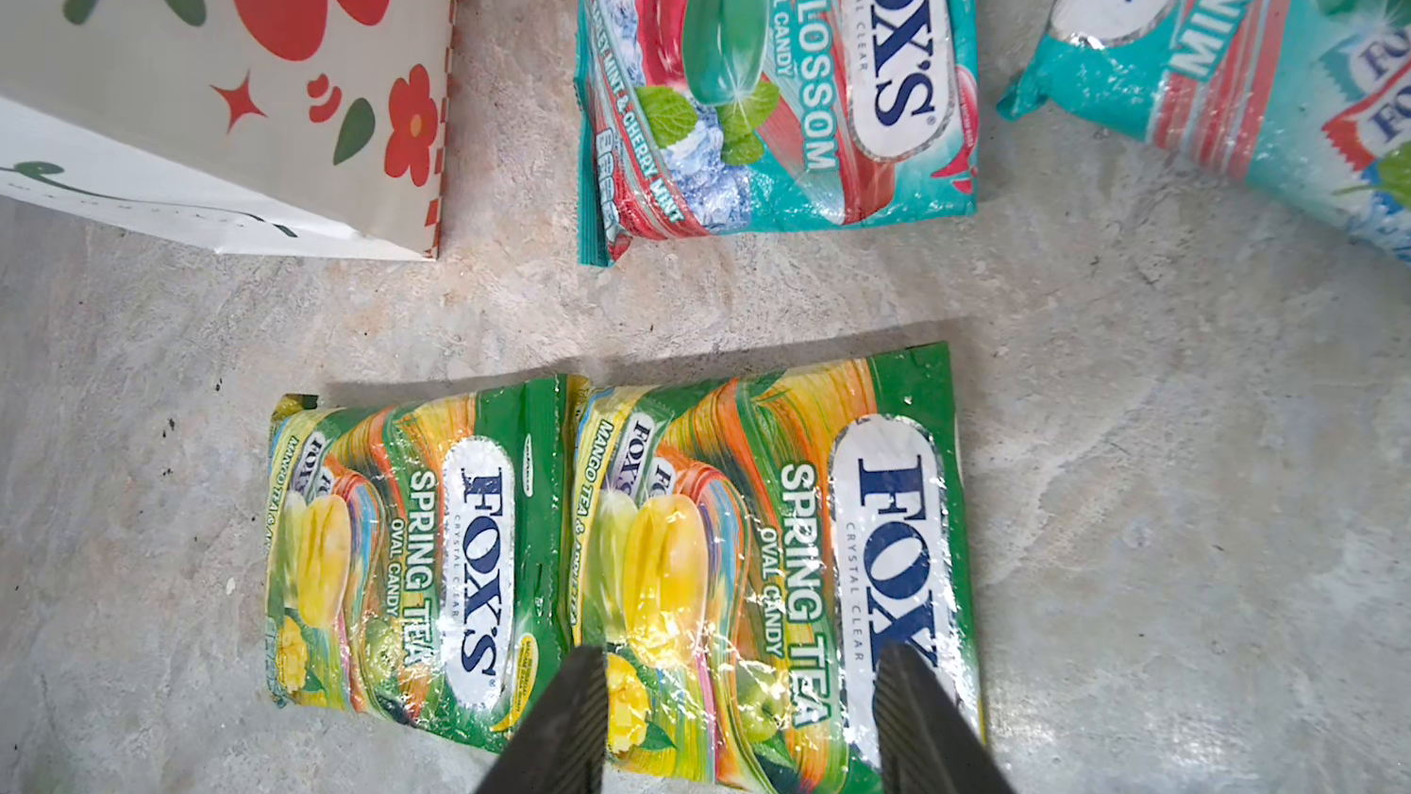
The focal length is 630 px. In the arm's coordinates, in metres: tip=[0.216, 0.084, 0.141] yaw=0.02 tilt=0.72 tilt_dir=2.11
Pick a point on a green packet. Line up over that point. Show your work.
Green packet: pixel (716, 529)
Spot straight below the gripper: (875, 542)
Error right in the image ≈ -0.050 m
Error up in the image ≈ 0.002 m
Image right, in the arm's axes = (cos(yaw), sin(yaw)) = (cos(0.02), sin(0.02)) = (1.000, 0.020)
Image up, in the arm's axes = (-sin(yaw), cos(yaw)) = (-0.020, 1.000)
Move = error right · image right + error up · image up = -0.050 · (1.000, 0.020) + 0.002 · (-0.020, 1.000) = (-0.050, 0.001) m
New position = tip + move = (0.216, 0.084) + (-0.050, 0.001) = (0.166, 0.085) m
Length of the move = √((-0.050)² + 0.001²) = 0.050 m
Already lined up (within 0.02 m)? 0.050 ≥ 0.02, so no
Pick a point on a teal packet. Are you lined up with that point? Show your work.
Teal packet: pixel (780, 6)
Spot straight below the gripper: (875, 542)
Error right in the image ≈ -0.024 m
Error up in the image ≈ 0.163 m
Image right, in the arm's axes = (cos(yaw), sin(yaw)) = (cos(0.02), sin(0.02)) = (1.000, 0.020)
Image up, in the arm's axes = (-sin(yaw), cos(yaw)) = (-0.020, 1.000)
Move = error right · image right + error up · image up = -0.024 · (1.000, 0.020) + 0.163 · (-0.020, 1.000) = (-0.027, 0.163) m
New position = tip + move = (0.216, 0.084) + (-0.027, 0.163) = (0.189, 0.247) m
Length of the move = √((-0.027)² + 0.163²) = 0.165 m
Lined up (within 0.02 m)? 0.165 ≥ 0.02, so no
